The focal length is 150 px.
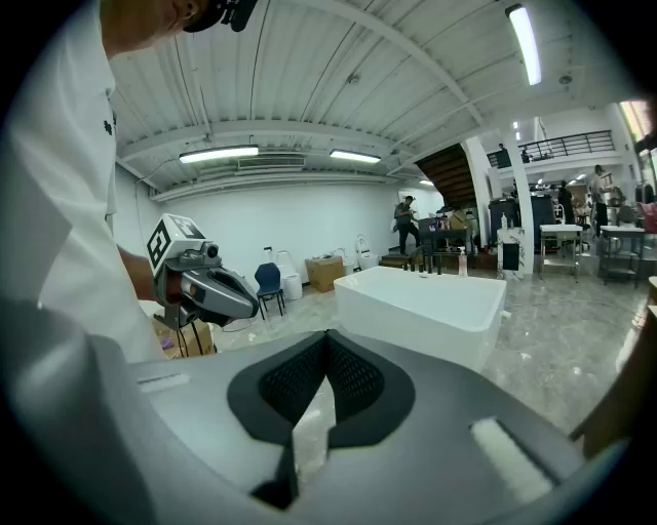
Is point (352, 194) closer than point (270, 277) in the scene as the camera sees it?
No

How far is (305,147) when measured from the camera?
2.614 m

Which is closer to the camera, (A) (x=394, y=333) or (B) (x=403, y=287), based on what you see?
(A) (x=394, y=333)

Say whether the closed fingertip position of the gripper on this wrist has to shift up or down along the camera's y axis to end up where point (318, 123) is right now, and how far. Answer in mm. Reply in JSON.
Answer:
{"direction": "up", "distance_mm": 2160}

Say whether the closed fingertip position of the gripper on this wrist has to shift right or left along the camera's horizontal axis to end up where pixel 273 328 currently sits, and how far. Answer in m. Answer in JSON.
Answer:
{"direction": "left", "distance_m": 0.752}

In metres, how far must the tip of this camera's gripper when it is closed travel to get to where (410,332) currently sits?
0.999

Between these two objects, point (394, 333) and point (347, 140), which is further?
point (347, 140)

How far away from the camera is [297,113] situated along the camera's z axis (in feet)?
5.542

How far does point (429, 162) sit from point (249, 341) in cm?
542.2

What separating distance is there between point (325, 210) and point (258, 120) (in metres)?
2.532

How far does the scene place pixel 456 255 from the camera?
8.456 ft

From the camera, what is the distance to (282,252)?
10.680 feet

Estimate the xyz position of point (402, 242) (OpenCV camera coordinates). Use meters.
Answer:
(2.044, -0.386, 4.024)

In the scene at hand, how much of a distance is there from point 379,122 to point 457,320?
118.79 inches

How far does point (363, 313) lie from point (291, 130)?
2.524 m

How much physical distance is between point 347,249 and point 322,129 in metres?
2.865

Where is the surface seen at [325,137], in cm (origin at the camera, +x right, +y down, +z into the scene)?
(-5.0, -216.1, 242.0)

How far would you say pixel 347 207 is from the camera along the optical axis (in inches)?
163.03

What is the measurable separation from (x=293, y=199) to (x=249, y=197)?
3.271ft

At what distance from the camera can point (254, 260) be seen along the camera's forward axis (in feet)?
10.635

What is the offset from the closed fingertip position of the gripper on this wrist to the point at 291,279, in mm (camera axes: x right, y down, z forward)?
(-714, 387, 2797)

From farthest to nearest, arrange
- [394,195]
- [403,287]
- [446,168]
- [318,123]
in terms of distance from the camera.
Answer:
[394,195]
[446,168]
[318,123]
[403,287]

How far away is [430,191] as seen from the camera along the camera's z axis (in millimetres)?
5714

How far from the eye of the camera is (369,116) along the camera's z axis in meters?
1.928

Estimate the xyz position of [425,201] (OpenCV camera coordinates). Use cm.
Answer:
(393.4, -224.0, 552.1)

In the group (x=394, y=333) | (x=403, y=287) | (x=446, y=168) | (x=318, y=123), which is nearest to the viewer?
(x=394, y=333)

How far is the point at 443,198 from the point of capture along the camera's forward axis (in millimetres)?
4181
